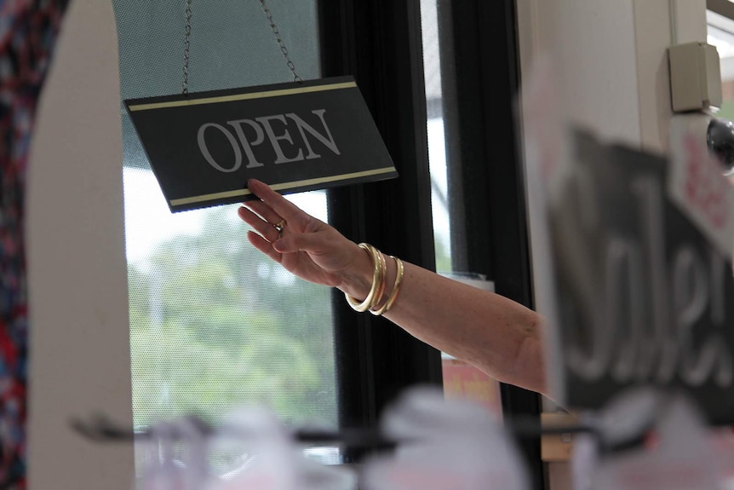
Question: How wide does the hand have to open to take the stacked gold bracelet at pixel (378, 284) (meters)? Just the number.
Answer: 0.07

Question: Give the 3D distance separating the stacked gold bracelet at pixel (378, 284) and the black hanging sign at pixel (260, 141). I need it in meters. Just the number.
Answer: 0.27

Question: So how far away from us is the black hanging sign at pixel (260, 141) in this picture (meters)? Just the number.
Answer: 1.68

